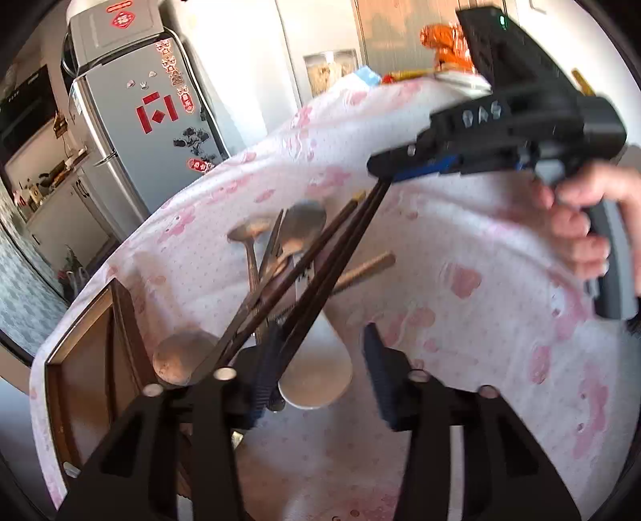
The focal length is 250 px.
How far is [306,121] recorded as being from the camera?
0.353 metres

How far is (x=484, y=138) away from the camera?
88mm

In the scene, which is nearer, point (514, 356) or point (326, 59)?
point (514, 356)

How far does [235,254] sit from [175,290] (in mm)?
70

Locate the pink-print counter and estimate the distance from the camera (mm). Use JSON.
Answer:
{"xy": [461, 321], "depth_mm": 140}

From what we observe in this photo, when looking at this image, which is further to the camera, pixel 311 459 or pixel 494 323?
pixel 494 323

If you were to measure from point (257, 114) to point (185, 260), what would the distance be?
0.668 meters

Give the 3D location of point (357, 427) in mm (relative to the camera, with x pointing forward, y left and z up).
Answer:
(113, -21, -89)

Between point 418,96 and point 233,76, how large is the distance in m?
0.687

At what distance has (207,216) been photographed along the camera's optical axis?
0.282 meters

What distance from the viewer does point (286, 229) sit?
0.202m

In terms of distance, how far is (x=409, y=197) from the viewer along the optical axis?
229 mm

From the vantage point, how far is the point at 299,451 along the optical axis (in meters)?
0.108

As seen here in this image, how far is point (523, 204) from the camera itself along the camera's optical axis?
191mm

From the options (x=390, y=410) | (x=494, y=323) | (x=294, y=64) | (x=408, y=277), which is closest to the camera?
(x=390, y=410)

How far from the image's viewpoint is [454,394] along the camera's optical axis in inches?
2.71

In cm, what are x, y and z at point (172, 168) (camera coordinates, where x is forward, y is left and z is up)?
(68.9, 49.9, 33.3)

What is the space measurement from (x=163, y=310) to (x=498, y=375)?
26.8cm
